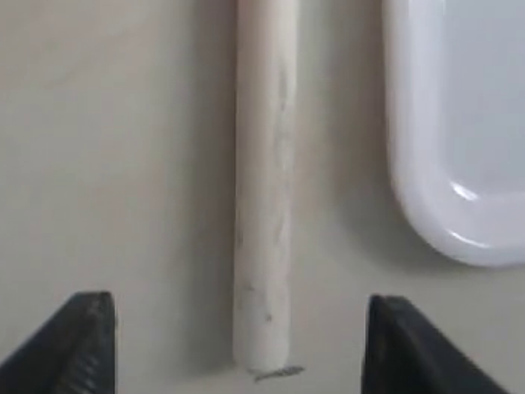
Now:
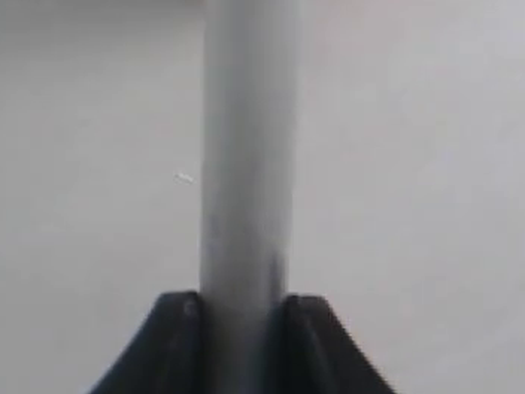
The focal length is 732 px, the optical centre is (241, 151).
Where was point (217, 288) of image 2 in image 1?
moved
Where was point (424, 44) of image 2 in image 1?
out of view
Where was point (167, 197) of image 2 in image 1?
out of view
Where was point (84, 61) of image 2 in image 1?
out of view
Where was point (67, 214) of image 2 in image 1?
out of view
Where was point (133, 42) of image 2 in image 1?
out of view
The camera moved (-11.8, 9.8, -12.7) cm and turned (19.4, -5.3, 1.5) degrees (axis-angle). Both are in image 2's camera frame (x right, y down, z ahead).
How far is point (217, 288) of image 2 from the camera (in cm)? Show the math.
Match in image 1: it moved, so can't triangulate
Depth ~ 11.5 cm
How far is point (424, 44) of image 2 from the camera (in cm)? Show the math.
Match in image 1: out of view, so can't triangulate
Depth ~ 29.4 cm
